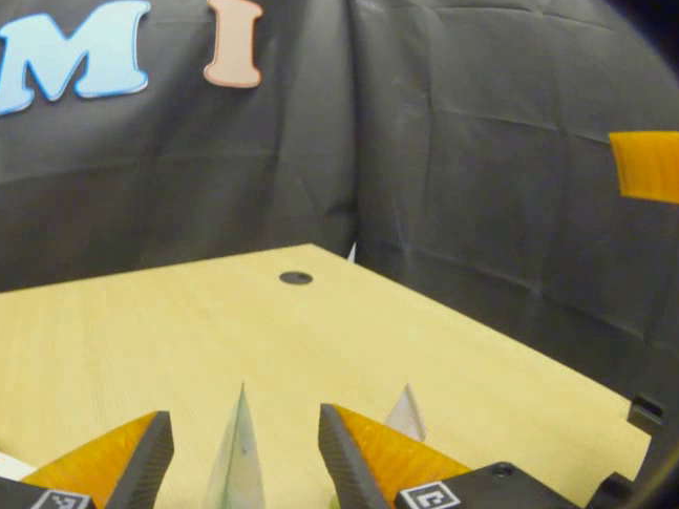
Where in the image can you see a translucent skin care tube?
(234, 491)

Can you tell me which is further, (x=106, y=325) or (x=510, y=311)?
(x=510, y=311)

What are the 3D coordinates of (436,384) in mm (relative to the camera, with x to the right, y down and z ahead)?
(124, 167, 361)

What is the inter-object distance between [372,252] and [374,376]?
77.9cm

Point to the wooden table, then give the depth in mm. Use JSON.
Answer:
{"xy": [156, 329], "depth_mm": 390}

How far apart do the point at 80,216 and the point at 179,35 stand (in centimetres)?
58.6

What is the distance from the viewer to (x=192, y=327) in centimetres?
41.0

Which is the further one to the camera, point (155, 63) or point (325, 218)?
point (325, 218)

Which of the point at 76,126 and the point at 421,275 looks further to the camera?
the point at 421,275

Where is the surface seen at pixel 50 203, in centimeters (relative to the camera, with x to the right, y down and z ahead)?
(-63.7, -15.0, 54.5)

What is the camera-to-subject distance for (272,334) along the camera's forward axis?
0.427 metres

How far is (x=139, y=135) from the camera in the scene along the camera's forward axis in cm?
64.4

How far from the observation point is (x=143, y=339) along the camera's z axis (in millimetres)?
361

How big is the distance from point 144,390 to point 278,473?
0.173 metres

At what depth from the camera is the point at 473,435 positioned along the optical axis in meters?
0.281

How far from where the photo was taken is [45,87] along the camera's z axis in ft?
1.459

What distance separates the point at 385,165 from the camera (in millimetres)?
1026

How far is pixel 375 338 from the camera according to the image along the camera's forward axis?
447mm

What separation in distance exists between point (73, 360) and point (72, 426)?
0.405ft
